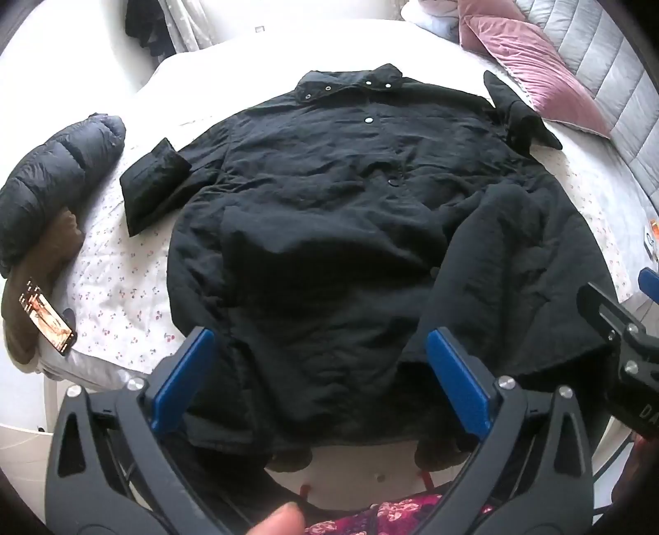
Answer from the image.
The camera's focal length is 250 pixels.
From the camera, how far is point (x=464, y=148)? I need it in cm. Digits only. 33.5
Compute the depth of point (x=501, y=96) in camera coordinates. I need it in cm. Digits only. 33.5
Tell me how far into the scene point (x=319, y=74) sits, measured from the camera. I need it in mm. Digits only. 472
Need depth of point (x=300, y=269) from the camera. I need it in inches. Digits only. 10.0
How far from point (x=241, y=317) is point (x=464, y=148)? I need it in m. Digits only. 0.407
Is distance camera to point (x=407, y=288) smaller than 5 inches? no
